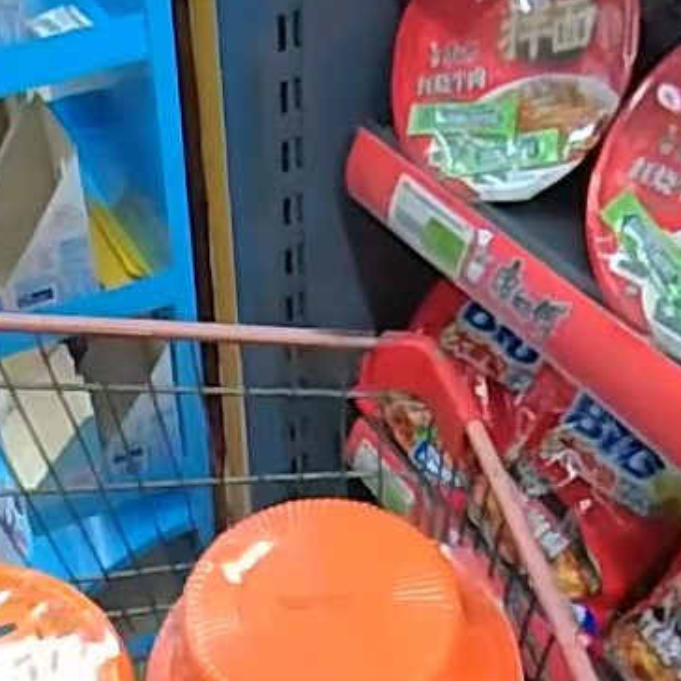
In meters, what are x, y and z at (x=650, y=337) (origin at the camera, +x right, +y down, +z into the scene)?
(0.164, -0.001, 0.604)

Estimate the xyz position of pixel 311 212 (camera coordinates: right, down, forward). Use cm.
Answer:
(-2.4, -9.9, 82.3)

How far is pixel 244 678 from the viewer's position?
48.2 cm

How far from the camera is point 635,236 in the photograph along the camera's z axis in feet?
2.018

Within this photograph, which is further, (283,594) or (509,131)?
(509,131)

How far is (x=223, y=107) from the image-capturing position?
826mm

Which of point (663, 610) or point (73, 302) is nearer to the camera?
point (663, 610)

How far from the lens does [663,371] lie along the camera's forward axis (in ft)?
1.953

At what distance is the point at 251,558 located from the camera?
52.7cm

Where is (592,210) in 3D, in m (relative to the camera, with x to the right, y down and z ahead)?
(0.142, -0.075, 0.639)

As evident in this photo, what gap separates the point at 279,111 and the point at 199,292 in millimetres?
245

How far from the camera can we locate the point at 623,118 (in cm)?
62.7

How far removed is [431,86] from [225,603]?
0.384 m

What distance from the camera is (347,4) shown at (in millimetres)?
728

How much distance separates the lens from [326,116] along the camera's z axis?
778 millimetres

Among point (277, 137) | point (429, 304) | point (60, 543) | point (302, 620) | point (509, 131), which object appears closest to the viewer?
point (302, 620)

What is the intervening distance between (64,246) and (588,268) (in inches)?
17.79

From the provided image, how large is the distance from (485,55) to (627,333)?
8.21 inches

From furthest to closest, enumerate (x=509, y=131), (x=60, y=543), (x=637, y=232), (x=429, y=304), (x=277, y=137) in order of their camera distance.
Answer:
(x=60, y=543) > (x=429, y=304) > (x=277, y=137) > (x=509, y=131) > (x=637, y=232)

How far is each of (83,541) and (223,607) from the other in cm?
81.1

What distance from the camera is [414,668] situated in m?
0.484

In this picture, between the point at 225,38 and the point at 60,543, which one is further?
the point at 60,543

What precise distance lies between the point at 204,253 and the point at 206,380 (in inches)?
5.96
